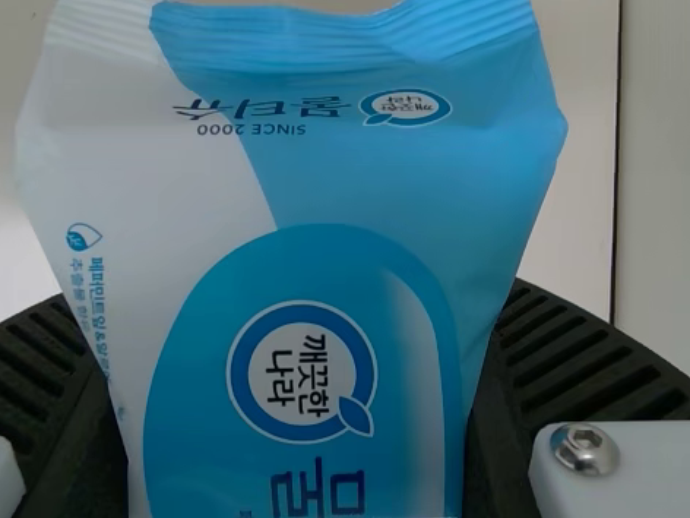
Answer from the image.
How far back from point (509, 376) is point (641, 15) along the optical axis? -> 9.7 cm
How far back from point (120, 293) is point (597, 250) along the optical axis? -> 11.9 cm
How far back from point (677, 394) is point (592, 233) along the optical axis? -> 11.6 cm
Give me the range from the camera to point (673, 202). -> 17.6 cm
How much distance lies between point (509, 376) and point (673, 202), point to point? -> 12.7 cm
